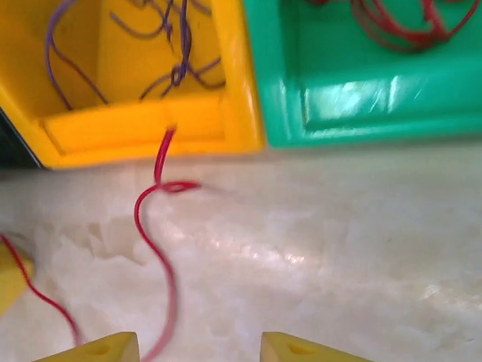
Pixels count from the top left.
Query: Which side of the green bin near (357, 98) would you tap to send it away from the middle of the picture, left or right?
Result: left
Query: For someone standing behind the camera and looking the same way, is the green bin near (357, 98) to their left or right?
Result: right
